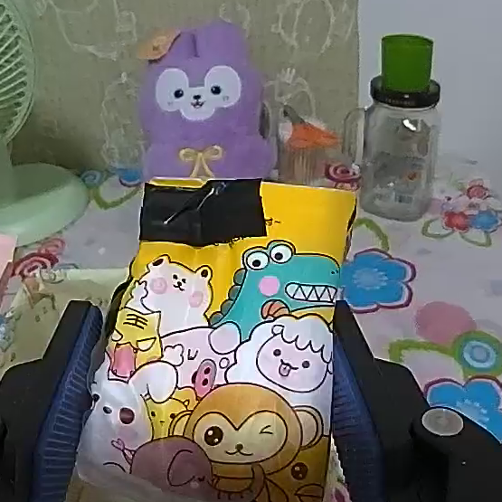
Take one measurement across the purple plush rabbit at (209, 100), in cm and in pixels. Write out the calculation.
Physical size ≈ 13.0 cm
Edge pixels: (140, 105), (261, 97)
Apparent size = sqrt((261 - 140)^2 + (105 - 97)^2) = 121 px
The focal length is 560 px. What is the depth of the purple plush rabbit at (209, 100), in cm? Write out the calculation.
Distance from the camera = focal length * physical size / apparent size = 560 * 13.0 / 121 = 60.2 cm
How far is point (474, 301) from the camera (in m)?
0.438
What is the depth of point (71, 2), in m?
0.631
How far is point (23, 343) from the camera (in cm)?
33.4
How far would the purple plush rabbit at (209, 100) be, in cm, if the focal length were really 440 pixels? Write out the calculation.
Distance from the camera = focal length * physical size / apparent size = 440 * 13.0 / 121 = 47.3 cm
